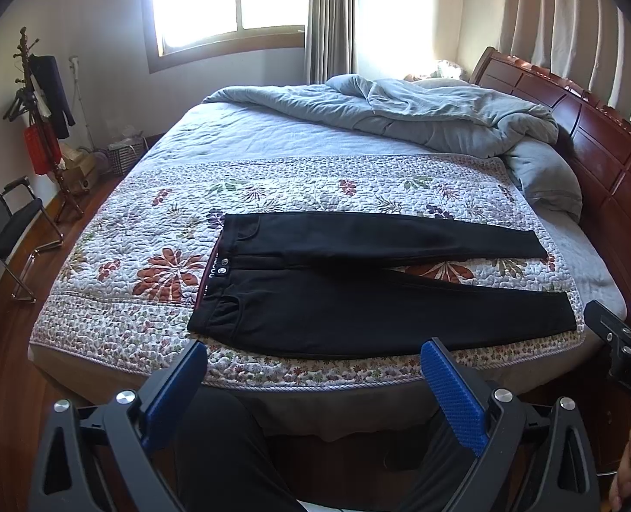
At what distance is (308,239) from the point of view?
23.58 inches

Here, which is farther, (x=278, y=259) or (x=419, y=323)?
(x=278, y=259)

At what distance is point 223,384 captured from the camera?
390 millimetres

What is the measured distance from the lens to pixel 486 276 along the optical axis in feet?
1.739

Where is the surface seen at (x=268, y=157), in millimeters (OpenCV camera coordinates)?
(-179, -376, 951)

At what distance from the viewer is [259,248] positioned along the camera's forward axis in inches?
22.71

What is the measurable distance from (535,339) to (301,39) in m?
2.310

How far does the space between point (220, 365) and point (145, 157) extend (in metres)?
1.122

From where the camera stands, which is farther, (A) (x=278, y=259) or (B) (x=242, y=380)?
(A) (x=278, y=259)

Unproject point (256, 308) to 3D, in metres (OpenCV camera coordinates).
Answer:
(-0.110, 0.096, 0.476)

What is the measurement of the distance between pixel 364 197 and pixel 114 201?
2.861 ft

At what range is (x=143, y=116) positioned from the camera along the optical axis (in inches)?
73.08

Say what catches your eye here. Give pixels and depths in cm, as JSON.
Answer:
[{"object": "rumpled grey duvet", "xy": [400, 109], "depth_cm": 99.9}, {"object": "floral quilt", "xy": [150, 273], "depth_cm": 52.6}]

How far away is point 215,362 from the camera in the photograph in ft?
1.328

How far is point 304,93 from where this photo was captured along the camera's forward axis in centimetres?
130.6

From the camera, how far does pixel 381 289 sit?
51.2 cm

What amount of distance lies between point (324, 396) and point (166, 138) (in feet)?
4.493

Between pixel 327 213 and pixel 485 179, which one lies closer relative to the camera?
pixel 327 213
